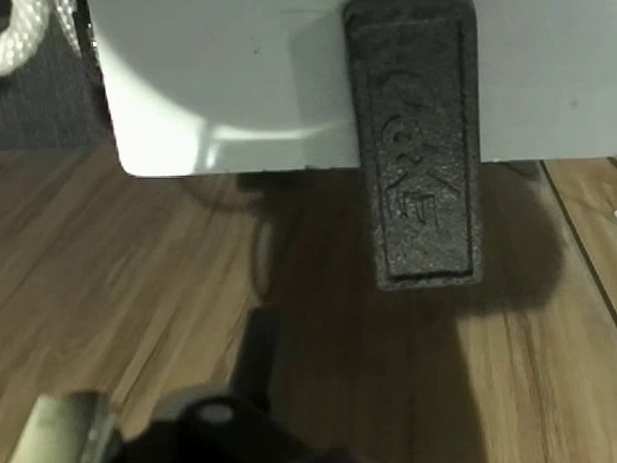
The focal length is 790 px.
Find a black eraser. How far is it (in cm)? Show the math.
Pixel: (419, 142)
Edges: (358, 144), (478, 133)
Apparent size = sqrt((478 - 358)**2 + (144 - 133)**2) = 121 px
Physical size ~ 4.7 cm
Depth = focal length * physical size / apparent size = 790 * 4.7 / 121 = 30.7 cm
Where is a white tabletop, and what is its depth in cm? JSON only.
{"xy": [590, 68], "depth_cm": 32.3}
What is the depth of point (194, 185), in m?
1.117
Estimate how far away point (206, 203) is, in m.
1.054
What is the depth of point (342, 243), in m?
0.901
